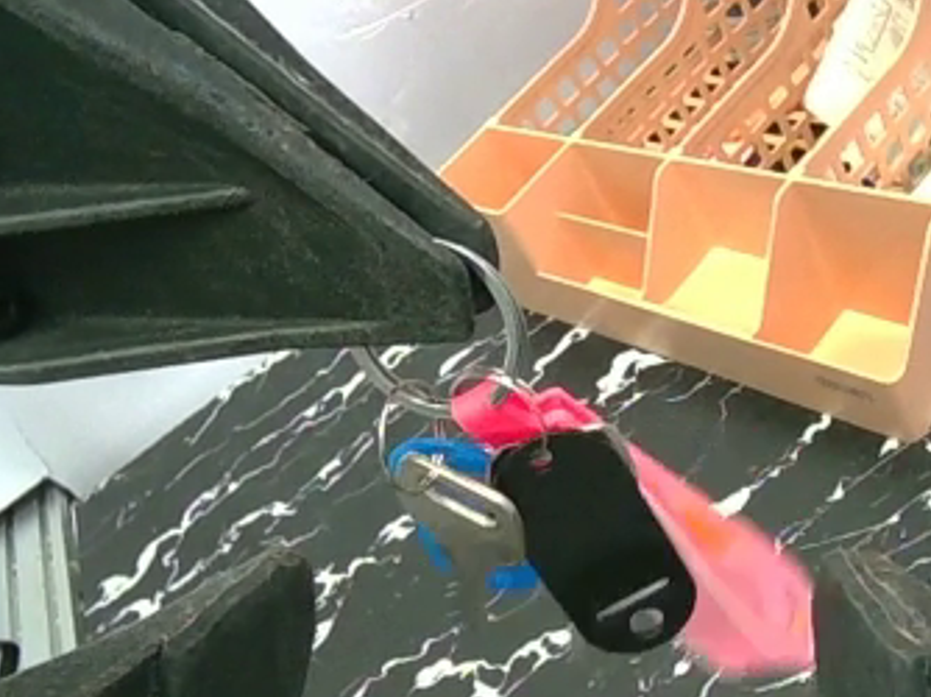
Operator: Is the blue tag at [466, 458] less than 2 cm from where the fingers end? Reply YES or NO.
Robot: NO.
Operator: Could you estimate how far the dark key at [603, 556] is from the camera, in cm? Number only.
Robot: 17.1
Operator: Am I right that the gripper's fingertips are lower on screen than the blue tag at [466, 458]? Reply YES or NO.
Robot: YES.
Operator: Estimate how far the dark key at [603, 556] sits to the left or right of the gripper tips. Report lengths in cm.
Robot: right: 0.6
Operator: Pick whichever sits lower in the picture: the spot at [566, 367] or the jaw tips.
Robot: The jaw tips.
